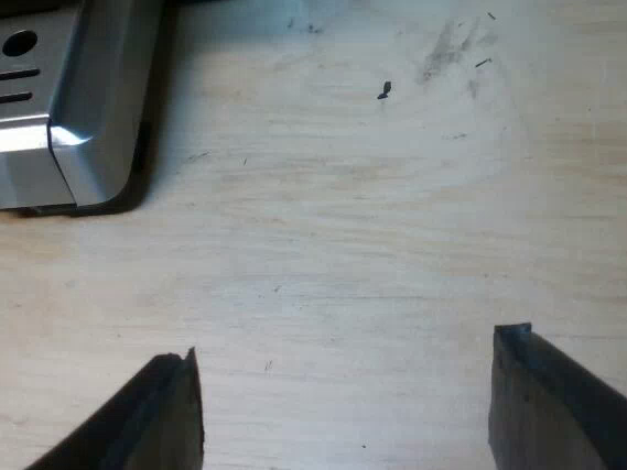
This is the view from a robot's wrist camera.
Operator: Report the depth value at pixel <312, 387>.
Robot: 29.2 cm.
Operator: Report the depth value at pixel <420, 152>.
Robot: 34.6 cm.
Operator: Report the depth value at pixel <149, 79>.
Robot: 40.8 cm.
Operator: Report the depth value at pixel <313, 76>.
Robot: 38.6 cm.
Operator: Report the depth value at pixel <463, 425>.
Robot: 27.2 cm.
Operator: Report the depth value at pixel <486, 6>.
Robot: 39.0 cm.
